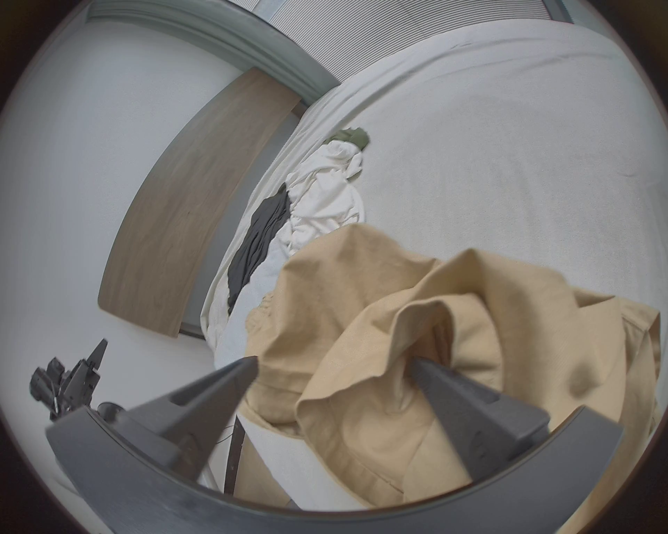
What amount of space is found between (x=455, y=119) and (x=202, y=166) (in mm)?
913

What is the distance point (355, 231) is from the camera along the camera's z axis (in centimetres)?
12.2

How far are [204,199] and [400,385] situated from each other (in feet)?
2.945

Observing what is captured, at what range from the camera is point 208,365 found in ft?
2.481

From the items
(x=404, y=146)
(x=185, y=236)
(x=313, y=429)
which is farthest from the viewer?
(x=185, y=236)

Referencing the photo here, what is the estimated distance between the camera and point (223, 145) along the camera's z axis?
67.4cm

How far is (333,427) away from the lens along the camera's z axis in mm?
94

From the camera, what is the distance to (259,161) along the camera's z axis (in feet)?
2.783

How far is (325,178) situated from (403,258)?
0.214 m

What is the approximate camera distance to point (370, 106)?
13.66 inches

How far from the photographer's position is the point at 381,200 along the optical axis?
0.222m

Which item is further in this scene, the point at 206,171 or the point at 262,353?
the point at 206,171

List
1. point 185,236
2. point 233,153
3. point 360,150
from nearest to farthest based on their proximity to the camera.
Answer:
point 360,150 → point 185,236 → point 233,153

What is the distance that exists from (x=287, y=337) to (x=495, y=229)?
18.1cm

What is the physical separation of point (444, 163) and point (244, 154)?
0.916 meters

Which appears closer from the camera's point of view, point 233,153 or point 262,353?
point 262,353

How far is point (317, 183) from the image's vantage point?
10.85 inches

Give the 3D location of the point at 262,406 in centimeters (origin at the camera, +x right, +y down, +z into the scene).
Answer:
(-4.9, 9.5, 10.0)

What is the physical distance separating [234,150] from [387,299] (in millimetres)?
984

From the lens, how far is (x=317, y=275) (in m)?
0.118

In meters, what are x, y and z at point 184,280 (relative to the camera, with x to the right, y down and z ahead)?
(-0.617, 0.053, 0.618)

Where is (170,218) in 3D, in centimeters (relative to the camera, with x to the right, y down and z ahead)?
(-66.8, -20.2, 56.8)

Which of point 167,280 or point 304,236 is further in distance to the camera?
point 167,280
